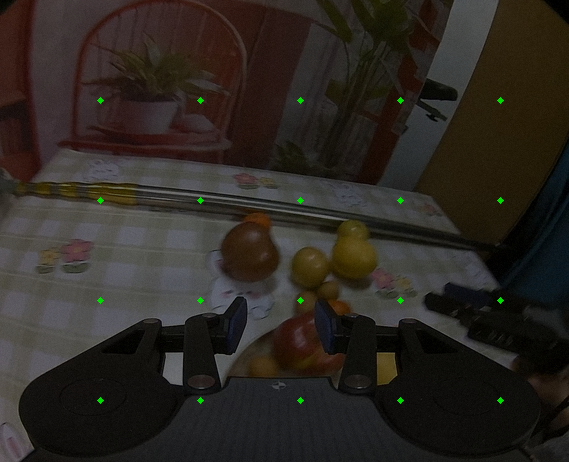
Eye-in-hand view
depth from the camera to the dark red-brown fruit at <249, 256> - 271 mm.
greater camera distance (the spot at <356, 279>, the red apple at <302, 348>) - The spot at <356, 279>.
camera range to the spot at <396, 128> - 709 mm.
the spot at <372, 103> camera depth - 634 mm.
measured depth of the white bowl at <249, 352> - 216 mm.
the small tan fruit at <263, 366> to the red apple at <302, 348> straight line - 39 mm.
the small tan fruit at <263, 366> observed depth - 207 mm.
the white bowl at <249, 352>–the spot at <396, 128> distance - 764 mm.
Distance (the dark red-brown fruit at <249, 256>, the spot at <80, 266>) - 203 mm.
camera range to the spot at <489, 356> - 300 mm.
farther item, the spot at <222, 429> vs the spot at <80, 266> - The spot at <80, 266>.
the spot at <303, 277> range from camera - 301 mm.
